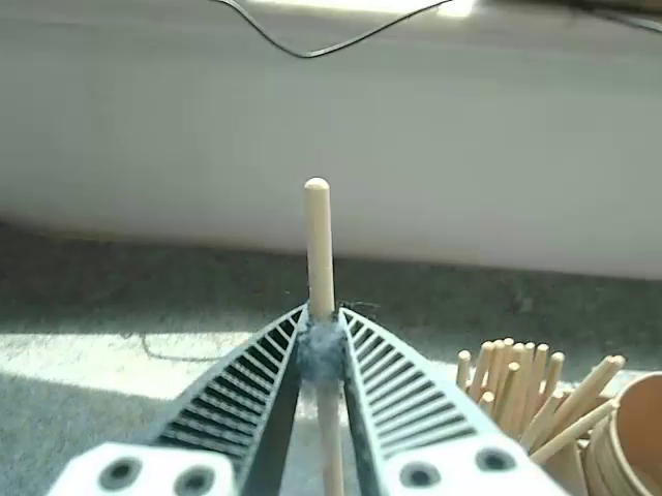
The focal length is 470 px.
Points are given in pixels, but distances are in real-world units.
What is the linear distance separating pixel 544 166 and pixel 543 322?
162 mm

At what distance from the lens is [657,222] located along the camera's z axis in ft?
1.476

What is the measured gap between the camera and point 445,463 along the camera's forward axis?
0.243ft

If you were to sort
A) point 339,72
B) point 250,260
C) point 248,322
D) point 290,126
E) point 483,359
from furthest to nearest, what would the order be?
point 250,260
point 248,322
point 290,126
point 339,72
point 483,359

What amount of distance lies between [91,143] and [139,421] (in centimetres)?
25.7

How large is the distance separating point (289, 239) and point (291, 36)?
24.6 cm

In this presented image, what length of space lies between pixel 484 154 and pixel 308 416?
0.273 m

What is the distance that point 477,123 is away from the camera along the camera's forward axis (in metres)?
0.383

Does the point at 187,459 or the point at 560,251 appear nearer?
the point at 187,459

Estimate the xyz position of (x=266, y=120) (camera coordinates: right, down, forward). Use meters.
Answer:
(-0.055, -0.109, 0.399)

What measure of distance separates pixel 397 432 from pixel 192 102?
36.7cm

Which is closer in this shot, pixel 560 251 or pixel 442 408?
pixel 442 408

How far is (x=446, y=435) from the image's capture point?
83 mm

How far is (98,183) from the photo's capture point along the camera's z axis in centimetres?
48.0

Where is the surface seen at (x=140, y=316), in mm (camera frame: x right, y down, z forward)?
(-190, 69, 466)

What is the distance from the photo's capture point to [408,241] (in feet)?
1.650

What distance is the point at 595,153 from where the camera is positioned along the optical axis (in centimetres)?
39.6

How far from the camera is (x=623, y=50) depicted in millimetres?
308

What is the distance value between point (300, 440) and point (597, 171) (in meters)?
0.345

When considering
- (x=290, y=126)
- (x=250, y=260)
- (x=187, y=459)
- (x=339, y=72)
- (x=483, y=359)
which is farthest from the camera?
(x=250, y=260)

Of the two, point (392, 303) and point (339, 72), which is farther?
point (392, 303)

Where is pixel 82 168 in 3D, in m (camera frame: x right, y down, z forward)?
(-0.248, -0.079, 0.467)

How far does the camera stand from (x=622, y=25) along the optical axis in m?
0.296
